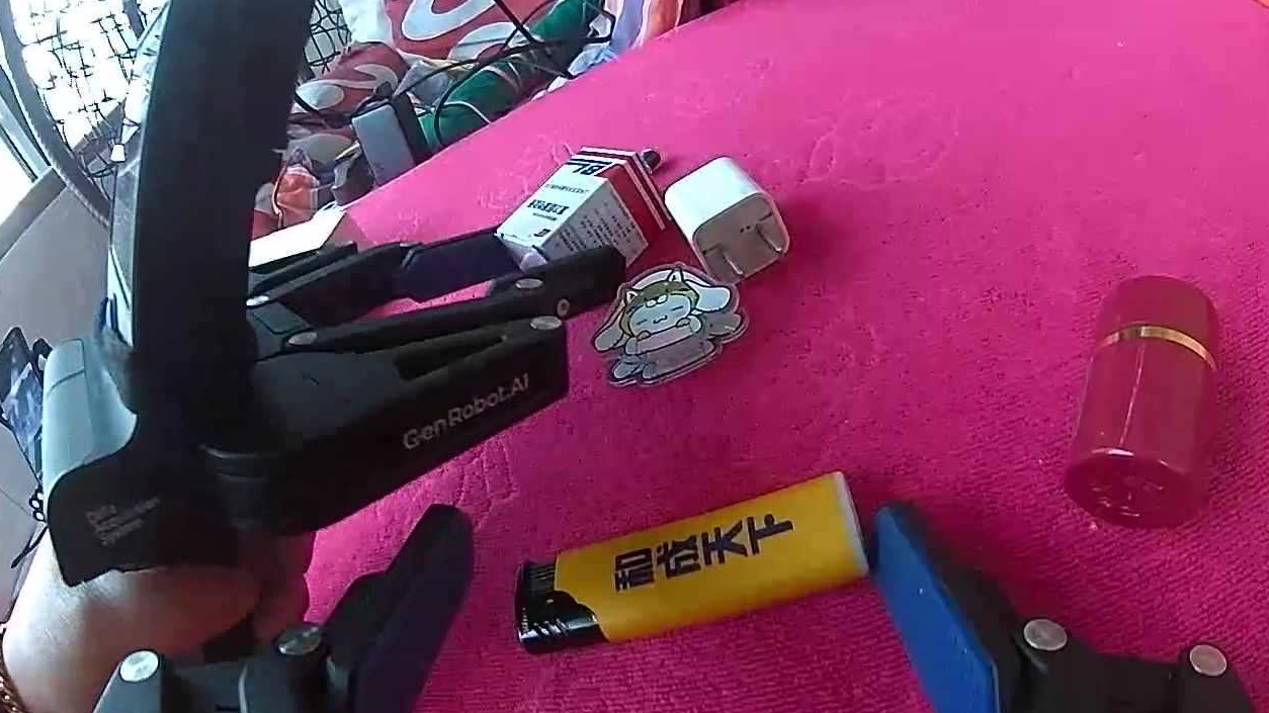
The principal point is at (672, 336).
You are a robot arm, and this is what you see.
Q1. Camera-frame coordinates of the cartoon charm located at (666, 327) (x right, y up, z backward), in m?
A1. (-0.001, 0.004, -0.165)

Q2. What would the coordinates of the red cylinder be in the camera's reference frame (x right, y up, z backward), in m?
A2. (0.075, -0.018, -0.078)

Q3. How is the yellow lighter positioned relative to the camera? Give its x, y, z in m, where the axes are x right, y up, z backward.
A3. (0.024, -0.038, -0.113)

